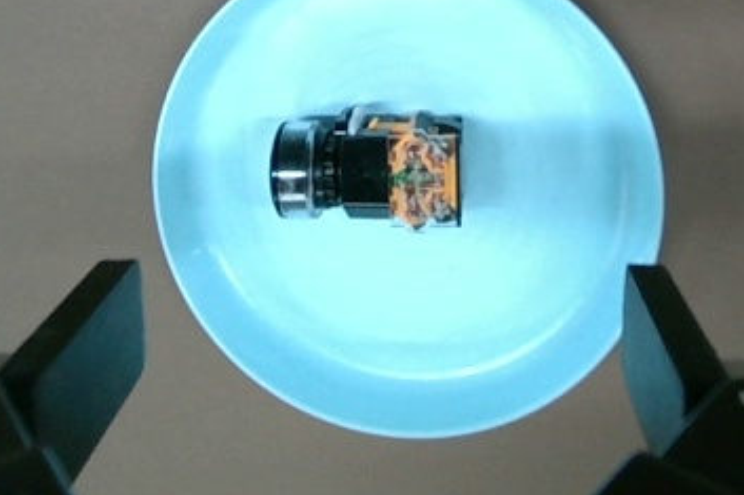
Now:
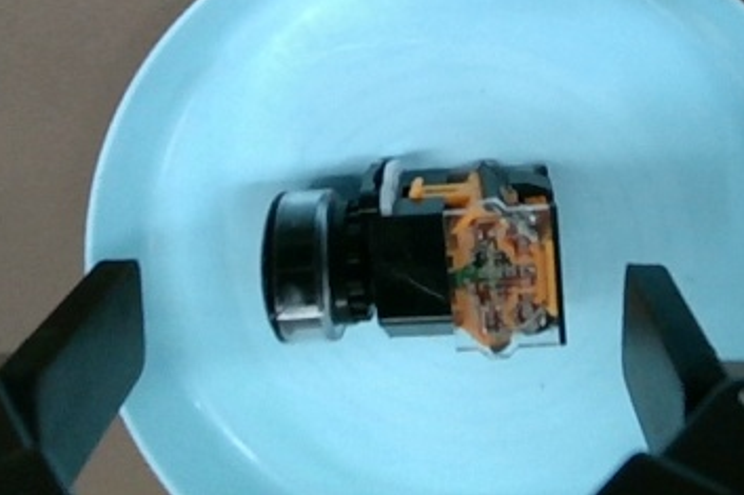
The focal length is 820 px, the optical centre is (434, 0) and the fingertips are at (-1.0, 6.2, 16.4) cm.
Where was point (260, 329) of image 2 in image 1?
[265, 210]
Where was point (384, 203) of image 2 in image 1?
[351, 129]
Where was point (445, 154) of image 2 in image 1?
[396, 105]
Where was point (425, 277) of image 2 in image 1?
[373, 177]
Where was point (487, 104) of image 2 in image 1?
[427, 73]
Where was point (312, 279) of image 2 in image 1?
[302, 177]
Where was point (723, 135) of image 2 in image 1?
[579, 106]
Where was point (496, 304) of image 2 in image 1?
[418, 198]
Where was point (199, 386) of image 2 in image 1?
[219, 252]
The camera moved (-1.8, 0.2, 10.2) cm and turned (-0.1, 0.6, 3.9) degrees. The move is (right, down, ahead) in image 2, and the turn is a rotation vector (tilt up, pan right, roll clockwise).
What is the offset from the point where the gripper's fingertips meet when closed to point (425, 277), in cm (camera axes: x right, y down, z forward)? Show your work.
In image 1: (373, 177)
Lens distortion: small
Without the rotation = (373, 177) rotated by (0.1, -0.6, -3.9) degrees = (377, 180)
Disparity in y = 180 - 277 = -97 px
Pixels from centre = 180 - 0 = 180 px
Depth = (focal length · move down - pixels from centre · move ahead) / disparity = (820 · 0.2 - 180 · 10.2) / (-97) = (164 - 1836) / (-97) = -1672 / (-97) = 17.2 cm
Right of the camera = (x - centre x) · depth / focal length = (425 - 434) · 17.2 / 820 = -0.2 cm
Down from the camera = (y - centre y) · depth / focal length = (277 - 0) · 17.2 / 820 = 5.8 cm
From the fingertips = (right, down, depth) - fingertips = (-0.2, 5.8, 17.2) - (-1.0, 6.2, 16.4) = (0.8, -0.4, 0.8) cm
If I closed now, would that point be between the fingertips? maybe
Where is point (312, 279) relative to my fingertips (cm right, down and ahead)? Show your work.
In image 1: (302, 177)
Lens distortion: small
Without the rotation = (302, 177) rotated by (0.1, -0.6, -3.9) degrees = (306, 185)
Disparity in y = 185 - 279 = -94 px
Pixels from centre = 185 - 0 = 185 px
Depth = (focal length · move down - pixels from centre · move ahead) / disparity = (820 · 0.2 - 185 · 10.2) / (-94) = (164 - 1887) / (-94) = -1723 / (-94) = 18.3 cm
Right of the camera = (x - centre x) · depth / focal length = (312 - 434) · 18.3 / 820 = -2.7 cm
Down from the camera = (y - centre y) · depth / focal length = (279 - 0) · 18.3 / 820 = 6.2 cm
From the fingertips = (right, down, depth) - fingertips = (-2.7, 6.2, 18.3) - (-1.0, 6.2, 16.4) = (-1.7, 0.0, 1.9) cm
If I closed now, would that point be between the fingertips? no
